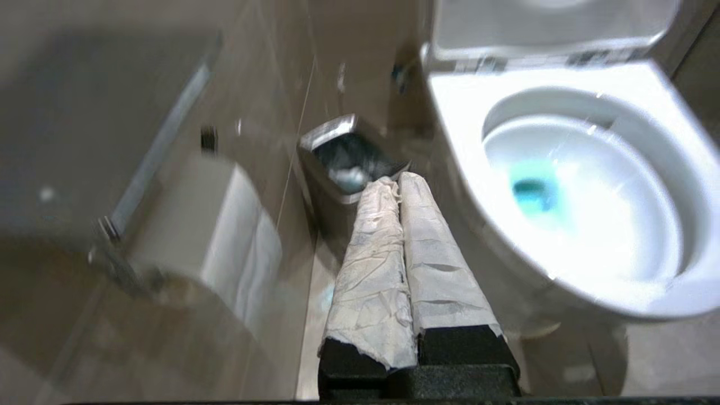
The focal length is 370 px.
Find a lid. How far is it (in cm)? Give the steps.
Position in the image: (498, 28)
Opposite edges: (433, 30), (666, 30)
Apparent size = 666 - 433 = 233 px
Actual size ≈ 38.4 cm
Distance = focal length × actual size / apparent size = 370 × 38.4 / 233 = 61.0 cm
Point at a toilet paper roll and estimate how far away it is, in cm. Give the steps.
Position in the image: (206, 239)
Opposite edges: (188, 305), (236, 164)
Apparent size = √((236 - 188)² + (305 - 164)²) = 149 px
Actual size ≈ 11.4 cm
Distance = focal length × actual size / apparent size = 370 × 11.4 / 149 = 28.3 cm
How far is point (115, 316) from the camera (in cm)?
28.8
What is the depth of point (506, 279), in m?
0.524
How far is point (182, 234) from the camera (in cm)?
25.3
